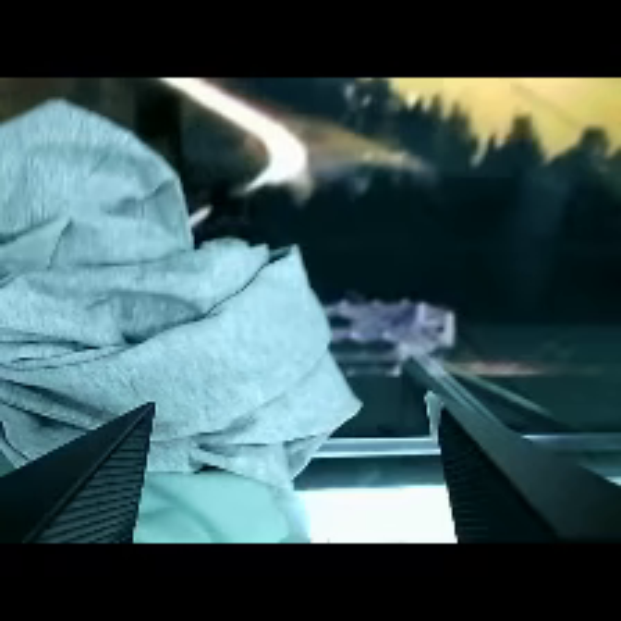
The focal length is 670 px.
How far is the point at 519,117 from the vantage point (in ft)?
1.18

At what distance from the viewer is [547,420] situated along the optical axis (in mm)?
427

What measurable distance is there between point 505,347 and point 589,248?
7.5cm

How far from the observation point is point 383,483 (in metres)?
0.41

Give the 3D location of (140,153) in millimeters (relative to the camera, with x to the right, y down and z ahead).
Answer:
(-73, -82, 326)

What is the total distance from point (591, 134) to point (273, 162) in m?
0.18

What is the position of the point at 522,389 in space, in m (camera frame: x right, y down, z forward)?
(0.146, 0.043, 0.416)

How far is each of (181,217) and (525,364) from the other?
8.93 inches

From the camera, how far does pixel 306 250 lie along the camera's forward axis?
365mm

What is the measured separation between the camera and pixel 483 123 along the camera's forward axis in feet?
1.17

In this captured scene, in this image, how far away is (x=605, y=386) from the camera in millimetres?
427

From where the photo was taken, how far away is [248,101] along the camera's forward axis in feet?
1.10

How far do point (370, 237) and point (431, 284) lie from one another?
0.155ft

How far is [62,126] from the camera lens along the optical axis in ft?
1.04

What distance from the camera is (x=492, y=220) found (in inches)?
14.81

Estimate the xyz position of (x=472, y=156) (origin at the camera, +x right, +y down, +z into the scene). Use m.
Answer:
(0.100, -0.090, 0.362)

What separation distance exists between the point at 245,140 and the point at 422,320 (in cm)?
14.5

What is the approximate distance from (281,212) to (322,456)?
0.15 meters
